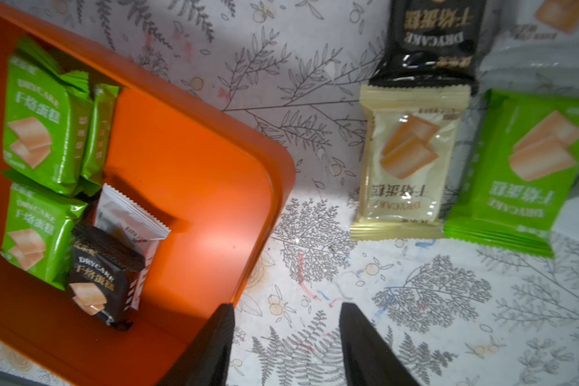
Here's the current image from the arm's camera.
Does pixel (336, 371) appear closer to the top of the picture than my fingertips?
Nope.

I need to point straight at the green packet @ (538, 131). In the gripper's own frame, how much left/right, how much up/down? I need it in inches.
To center the green packet @ (538, 131) on the tool axis, the gripper moves 5.0 inches right and 2.5 inches up.

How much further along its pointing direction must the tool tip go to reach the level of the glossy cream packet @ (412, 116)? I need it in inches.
The glossy cream packet @ (412, 116): 2.2 inches.

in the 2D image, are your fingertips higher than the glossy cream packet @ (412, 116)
Nope.

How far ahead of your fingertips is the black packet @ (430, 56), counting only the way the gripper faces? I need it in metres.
Something like 0.065 metres.

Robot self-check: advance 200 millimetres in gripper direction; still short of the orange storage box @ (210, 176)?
Nope.

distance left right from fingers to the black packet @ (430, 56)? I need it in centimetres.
Roughly 7.1 centimetres right for the black packet @ (430, 56).

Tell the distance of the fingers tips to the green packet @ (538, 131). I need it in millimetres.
Roughly 150 millimetres.

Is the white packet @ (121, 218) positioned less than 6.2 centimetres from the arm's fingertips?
Nope.

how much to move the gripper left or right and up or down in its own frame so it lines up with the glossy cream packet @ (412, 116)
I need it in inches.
The alignment correction needed for the glossy cream packet @ (412, 116) in the end effector's frame is 2.5 inches right and 2.7 inches up.

